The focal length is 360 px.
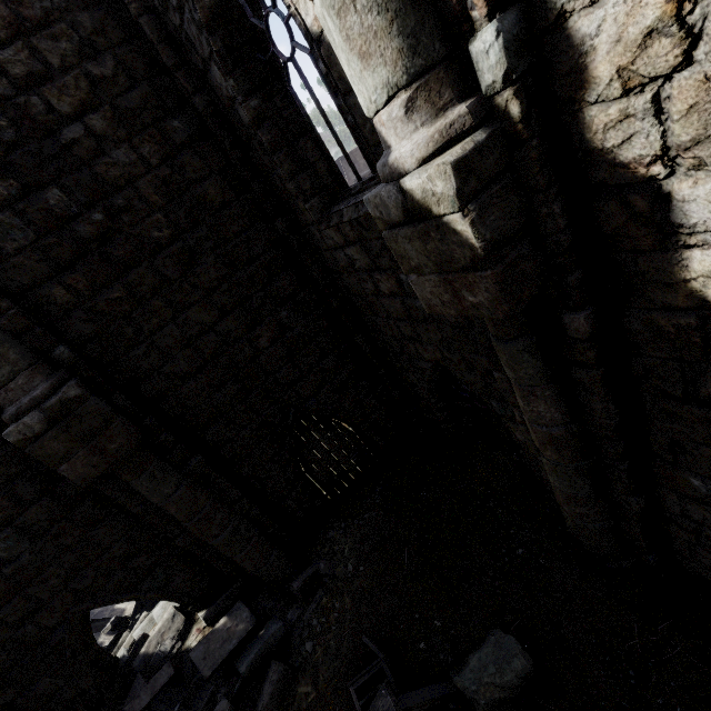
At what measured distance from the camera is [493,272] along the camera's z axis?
248cm

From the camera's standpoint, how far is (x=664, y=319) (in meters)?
2.55

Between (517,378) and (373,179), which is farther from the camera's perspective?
(373,179)

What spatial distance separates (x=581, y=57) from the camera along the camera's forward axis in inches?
74.8

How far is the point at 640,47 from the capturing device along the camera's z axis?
1.71 m

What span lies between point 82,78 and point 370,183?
4.31 metres

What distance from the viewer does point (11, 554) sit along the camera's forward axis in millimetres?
5547

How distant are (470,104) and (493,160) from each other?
1.15ft

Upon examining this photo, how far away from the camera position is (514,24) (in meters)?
1.92

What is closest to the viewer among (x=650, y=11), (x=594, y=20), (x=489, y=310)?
(x=650, y=11)

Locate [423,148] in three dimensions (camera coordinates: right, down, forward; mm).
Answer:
(442, -1341, 2301)

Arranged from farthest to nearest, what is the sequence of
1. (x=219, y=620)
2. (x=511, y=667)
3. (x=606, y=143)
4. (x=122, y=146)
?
1. (x=219, y=620)
2. (x=122, y=146)
3. (x=511, y=667)
4. (x=606, y=143)

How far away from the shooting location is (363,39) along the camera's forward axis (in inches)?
84.0

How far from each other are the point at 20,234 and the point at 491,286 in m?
6.15

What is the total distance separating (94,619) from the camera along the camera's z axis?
32.7ft

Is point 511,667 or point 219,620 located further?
point 219,620

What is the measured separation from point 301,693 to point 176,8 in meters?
9.81

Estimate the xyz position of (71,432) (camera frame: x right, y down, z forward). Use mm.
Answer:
(-3936, 1071, 4930)

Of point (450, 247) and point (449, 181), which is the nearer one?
point (449, 181)

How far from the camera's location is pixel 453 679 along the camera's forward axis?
4.61 meters

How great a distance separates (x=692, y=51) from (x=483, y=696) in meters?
6.06

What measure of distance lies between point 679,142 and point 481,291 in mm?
1272

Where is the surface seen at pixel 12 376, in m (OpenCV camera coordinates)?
(-4.49, 0.27, 4.65)
